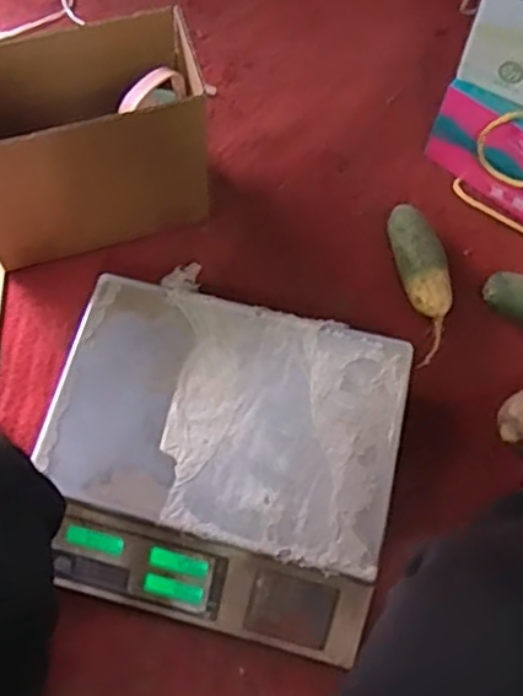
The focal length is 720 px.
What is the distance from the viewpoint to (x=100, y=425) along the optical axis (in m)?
0.702

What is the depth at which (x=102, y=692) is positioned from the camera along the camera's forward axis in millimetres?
728

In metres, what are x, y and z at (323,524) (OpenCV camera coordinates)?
(0.055, 0.157, 0.671)

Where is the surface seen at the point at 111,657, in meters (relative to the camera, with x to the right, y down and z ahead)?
(-0.149, 0.302, 0.735)

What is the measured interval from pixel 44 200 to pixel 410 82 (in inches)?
20.95

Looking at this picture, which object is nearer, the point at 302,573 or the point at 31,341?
the point at 302,573

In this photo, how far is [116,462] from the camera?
68.8 cm

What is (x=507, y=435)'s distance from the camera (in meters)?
0.761

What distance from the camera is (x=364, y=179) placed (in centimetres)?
91.2

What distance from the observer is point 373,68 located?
99.7cm

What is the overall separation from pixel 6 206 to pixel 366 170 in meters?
0.451

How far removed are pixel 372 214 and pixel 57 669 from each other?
611 millimetres

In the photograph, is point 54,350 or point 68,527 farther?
point 54,350

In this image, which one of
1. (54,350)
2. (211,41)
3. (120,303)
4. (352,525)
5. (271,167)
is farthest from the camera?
(211,41)

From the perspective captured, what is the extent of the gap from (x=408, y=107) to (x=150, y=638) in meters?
0.724

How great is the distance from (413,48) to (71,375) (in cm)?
66.7

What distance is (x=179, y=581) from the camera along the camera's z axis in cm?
71.5

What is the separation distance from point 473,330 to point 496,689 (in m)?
0.491

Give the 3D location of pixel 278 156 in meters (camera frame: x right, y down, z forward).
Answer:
(0.022, -0.256, 0.941)

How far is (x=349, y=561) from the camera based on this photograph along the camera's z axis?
662 millimetres

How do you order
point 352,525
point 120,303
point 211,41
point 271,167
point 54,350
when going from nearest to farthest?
point 352,525 < point 120,303 < point 54,350 < point 271,167 < point 211,41

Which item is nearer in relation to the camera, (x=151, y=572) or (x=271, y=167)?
(x=151, y=572)

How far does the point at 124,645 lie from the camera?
2.414ft
